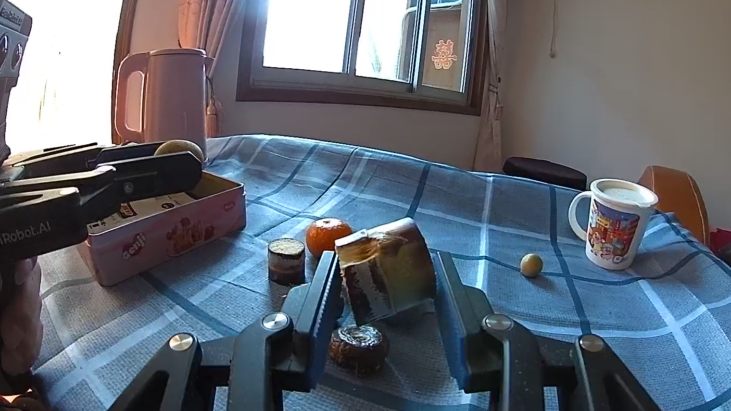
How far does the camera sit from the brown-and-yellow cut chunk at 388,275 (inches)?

about 3.9 in

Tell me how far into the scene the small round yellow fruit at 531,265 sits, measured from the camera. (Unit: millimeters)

about 302 mm

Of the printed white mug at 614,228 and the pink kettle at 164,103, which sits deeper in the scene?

the pink kettle

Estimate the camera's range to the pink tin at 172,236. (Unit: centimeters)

about 25.3 cm

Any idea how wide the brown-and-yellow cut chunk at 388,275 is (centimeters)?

about 3.0 cm

